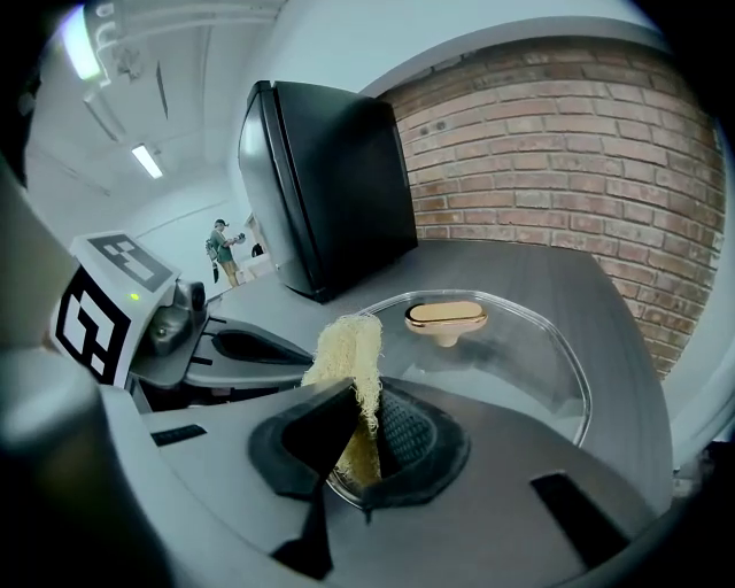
How far is the scrubber seen at (x=346, y=350) from me, looking through this camera? Roughly 11.5 cm.
How much distance separates the camera from the knob seen at (x=447, y=314)? Around 14.0 cm.
Has pixel (x=492, y=335) got more than 50 cm of space between it and the camera? Yes or no? no
What's the distance from my viewpoint to pixel (x=304, y=335)? Pixel (x=304, y=335) sits about 27.9 cm away.
Camera distance of pixel (x=270, y=159)? Looks like 25.0 cm.
What's the distance from my viewpoint to pixel (x=416, y=407)? About 6.8 cm from the camera.
